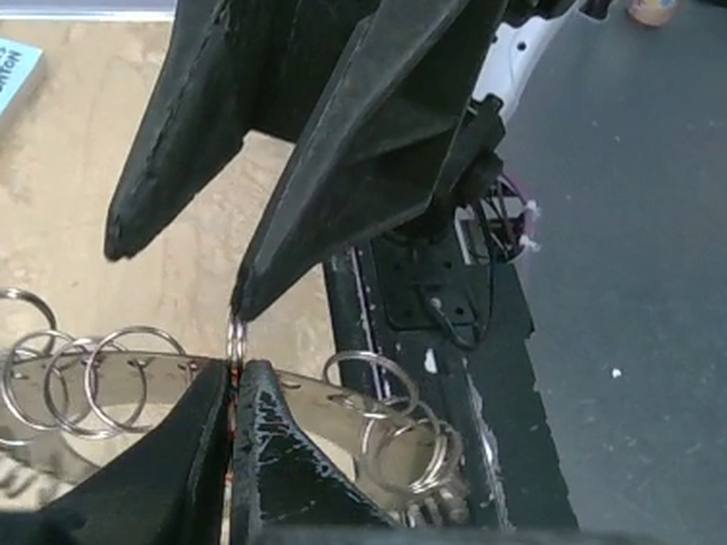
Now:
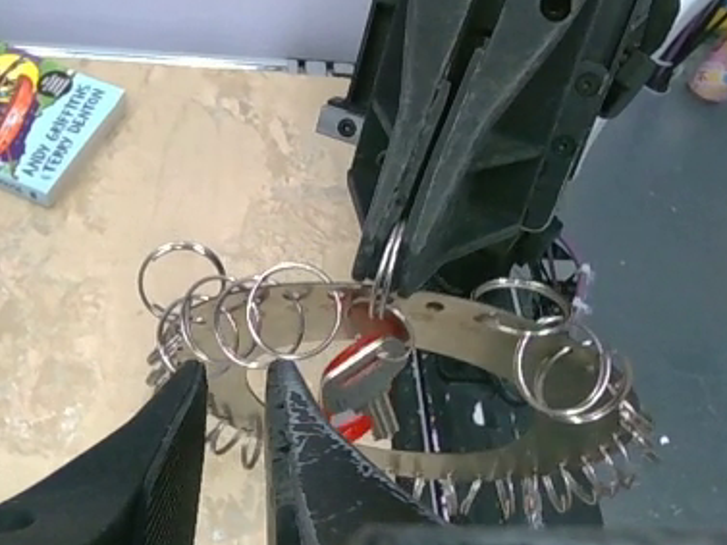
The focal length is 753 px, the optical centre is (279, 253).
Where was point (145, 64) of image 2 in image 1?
[64, 21]
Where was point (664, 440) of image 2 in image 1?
[616, 372]
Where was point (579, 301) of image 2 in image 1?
[526, 239]
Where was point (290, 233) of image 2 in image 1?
[228, 191]
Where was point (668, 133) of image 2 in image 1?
[608, 62]
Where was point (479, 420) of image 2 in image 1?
[431, 368]
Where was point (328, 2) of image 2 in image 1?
out of view
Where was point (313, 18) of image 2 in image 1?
out of view
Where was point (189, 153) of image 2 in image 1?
[117, 112]
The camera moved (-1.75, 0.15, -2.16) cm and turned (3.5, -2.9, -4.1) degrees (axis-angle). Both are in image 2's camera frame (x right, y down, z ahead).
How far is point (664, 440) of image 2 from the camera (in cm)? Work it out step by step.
Same point in image 1: (616, 372)
Lens distortion: small
Corrected for the turn = (616, 372) rotated by (-3.5, 2.9, 4.1) degrees = (656, 449)
Shift in y = 449 - 440 = 9 px, too small to triangulate
Depth by eye ≈ 55.5 cm
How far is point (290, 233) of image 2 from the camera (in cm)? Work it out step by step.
Same point in image 1: (228, 191)
Lens distortion: small
Corrected for the turn = (228, 191) rotated by (-3.5, 2.9, 4.1) degrees = (269, 235)
Shift in x = 269 - 290 = -21 px
Pixels from centre = 269 - 279 = -10 px
Depth = (focal length * move right - pixels from centre * move ahead) / shift = (753 * (-1.75) - (-10) * (-2.16)) / (-21) = (-1317.75 - 21.6) / (-21) = -1339.35 / (-21) = 63.8 cm
